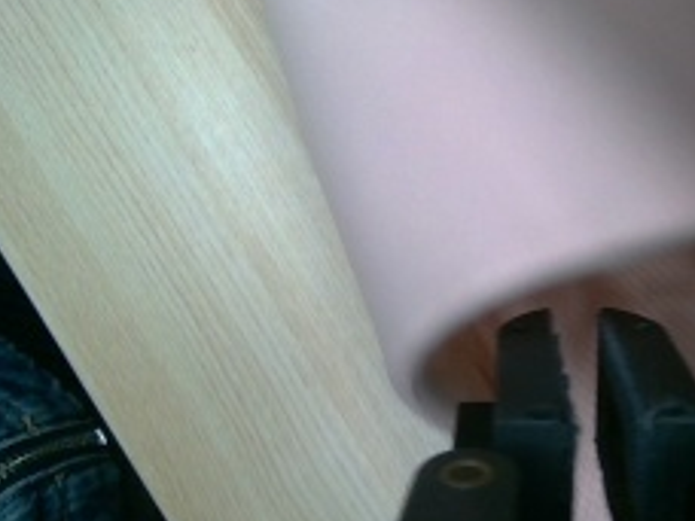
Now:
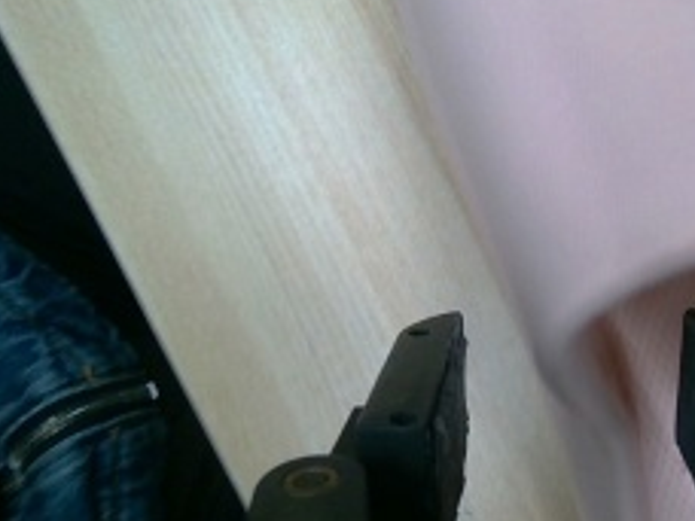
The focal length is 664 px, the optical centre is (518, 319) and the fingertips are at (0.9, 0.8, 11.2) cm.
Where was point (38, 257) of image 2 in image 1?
out of view
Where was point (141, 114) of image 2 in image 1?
[58, 186]
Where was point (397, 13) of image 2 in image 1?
[289, 82]
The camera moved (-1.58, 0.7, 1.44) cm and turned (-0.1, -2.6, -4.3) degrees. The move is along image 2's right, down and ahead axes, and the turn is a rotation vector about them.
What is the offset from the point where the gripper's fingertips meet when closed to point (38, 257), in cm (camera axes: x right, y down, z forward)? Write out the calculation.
In image 1: out of view, so can't triangulate
Estimated depth: about 23.2 cm
Right of the camera: about -17.0 cm
Down from the camera: about -2.2 cm
Offset = (right, down, depth) - fingertips = (-17.0, -2.2, 23.2) - (0.9, 0.8, 11.2) = (-17.9, -3.0, 12.0) cm
Between the fingers? no
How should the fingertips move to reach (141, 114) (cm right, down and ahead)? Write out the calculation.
In image 1: (58, 186)
Lens distortion: small
Corrected for the turn = (58, 186) rotated by (0.1, 2.6, 4.3) degrees = (112, 157)
Shift in y = 157 - 114 = 43 px
Pixels from centre = 157 - 319 = -162 px
Depth = (focal length * move down - pixels from centre * move ahead) / shift = (664 * 0.7 - (-162) * 1.44) / 43 = (464.8 - (-233.28)) / 43 = 698.08 / 43 = 16.2 cm
Right of the camera = (x - centre x) * depth / focal length = (141 - 518) * 16.2 / 664 = -9.2 cm
Down from the camera = (y - centre y) * depth / focal length = (114 - 319) * 16.2 / 664 = -5.0 cm
Offset = (right, down, depth) - fingertips = (-9.2, -5.0, 16.2) - (0.9, 0.8, 11.2) = (-10.1, -5.8, 5.0) cm
Between the fingers? no
